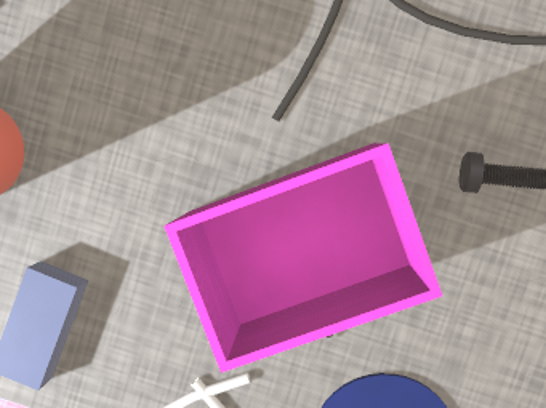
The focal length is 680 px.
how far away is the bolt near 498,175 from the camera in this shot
37.8 centimetres
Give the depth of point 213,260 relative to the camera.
39.8 centimetres
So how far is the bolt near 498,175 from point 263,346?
16.0 centimetres
